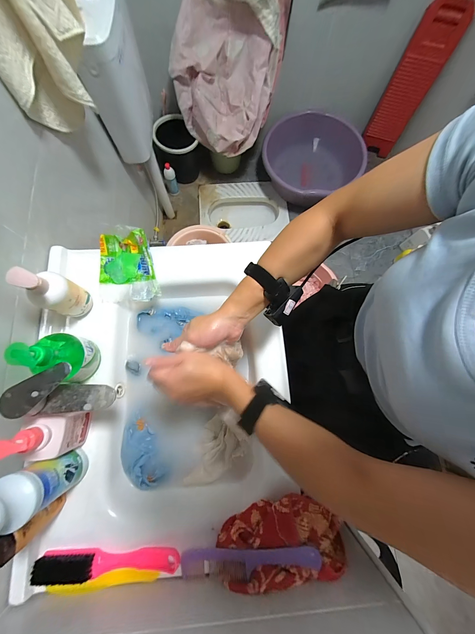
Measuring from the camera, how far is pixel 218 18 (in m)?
0.977

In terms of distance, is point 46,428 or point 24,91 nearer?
point 46,428

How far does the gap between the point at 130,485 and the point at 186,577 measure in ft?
0.563

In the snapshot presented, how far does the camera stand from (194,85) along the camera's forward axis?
3.516ft

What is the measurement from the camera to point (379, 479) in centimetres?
23.8

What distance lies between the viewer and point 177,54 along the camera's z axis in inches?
39.61

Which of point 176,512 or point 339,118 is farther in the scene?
point 339,118

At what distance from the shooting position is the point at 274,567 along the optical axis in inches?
15.27

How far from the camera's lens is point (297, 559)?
1.253ft

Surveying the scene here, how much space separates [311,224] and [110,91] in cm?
79.7

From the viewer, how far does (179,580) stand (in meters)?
0.399

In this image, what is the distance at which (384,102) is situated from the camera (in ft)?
4.273

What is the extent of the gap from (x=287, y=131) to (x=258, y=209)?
1.467ft

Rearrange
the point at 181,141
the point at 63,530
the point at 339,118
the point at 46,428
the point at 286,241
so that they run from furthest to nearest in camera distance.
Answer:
1. the point at 339,118
2. the point at 181,141
3. the point at 63,530
4. the point at 46,428
5. the point at 286,241

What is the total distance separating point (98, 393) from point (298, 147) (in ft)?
5.596

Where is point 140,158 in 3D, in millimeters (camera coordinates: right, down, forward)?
(-374, -614, 920)

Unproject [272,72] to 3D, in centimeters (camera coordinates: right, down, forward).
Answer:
(16.1, -114.3, 110.2)

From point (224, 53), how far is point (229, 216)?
743 millimetres

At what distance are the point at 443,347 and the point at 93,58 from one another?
37.72 inches

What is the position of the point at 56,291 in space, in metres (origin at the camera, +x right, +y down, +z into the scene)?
(-0.305, -0.045, 0.406)

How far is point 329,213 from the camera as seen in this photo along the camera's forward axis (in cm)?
30.2

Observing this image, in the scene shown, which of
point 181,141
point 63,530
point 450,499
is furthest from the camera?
point 181,141
